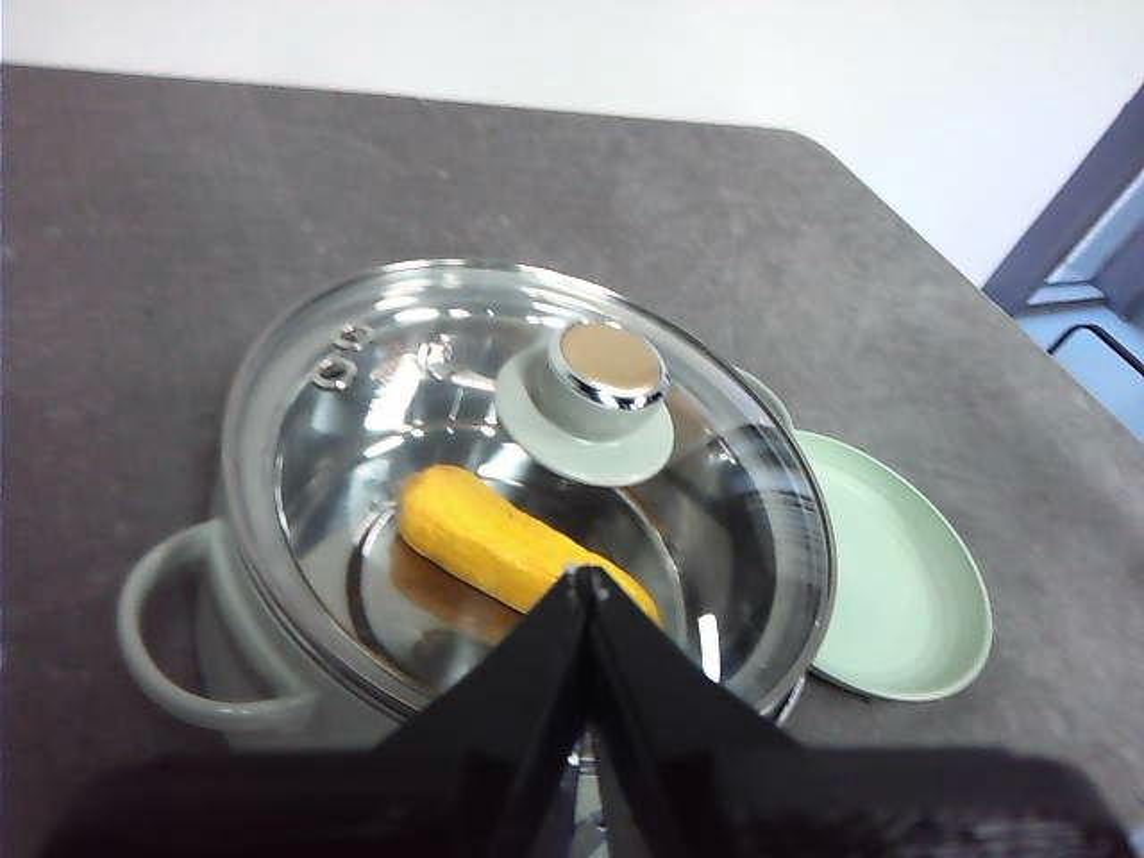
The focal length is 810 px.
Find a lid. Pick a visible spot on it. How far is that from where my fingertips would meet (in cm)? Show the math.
Where the fingertips would meet: at (584, 594), depth ≈ 13.3 cm
Lid: at (513, 374), depth ≈ 30.1 cm
Ahead = object depth − fingertip depth = 30.1 − 13.3 = 16.8 cm
Right of the fingertips ≈ -2.6 cm
Down from the fingertips ≈ -4.8 cm
Total distance = √(ahead² + right² + down²) = √(16.8² + (-2.6)² + (-4.8)²) = 17.7 cm
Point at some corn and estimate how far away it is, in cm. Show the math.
Position in the image: (454, 519)
Opposite edges: (502, 601), (548, 527)
Span in the image = √((548 − 502)² + (601 − 527)²) = 87 px
True span ≈ 3.9 cm
Distance = focal length × true span / span in the image = 810 × 3.9 / 87 = 36.3 cm
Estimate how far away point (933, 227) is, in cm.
139.8
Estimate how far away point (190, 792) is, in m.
0.054
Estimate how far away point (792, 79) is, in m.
1.018
